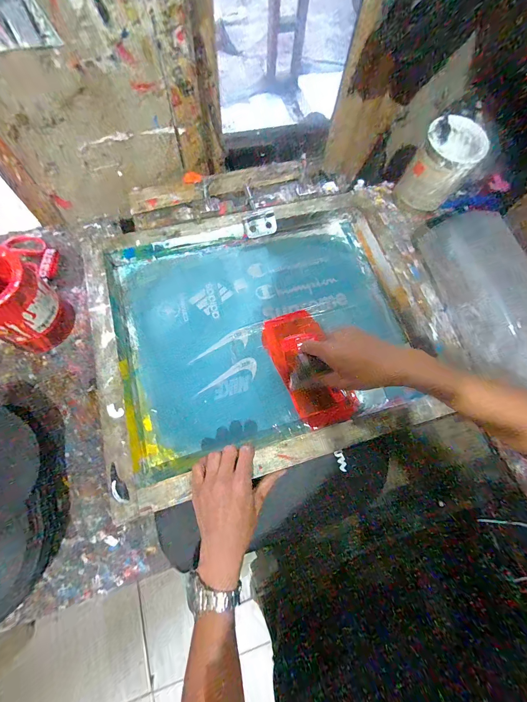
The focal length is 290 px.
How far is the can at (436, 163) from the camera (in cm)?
58.3
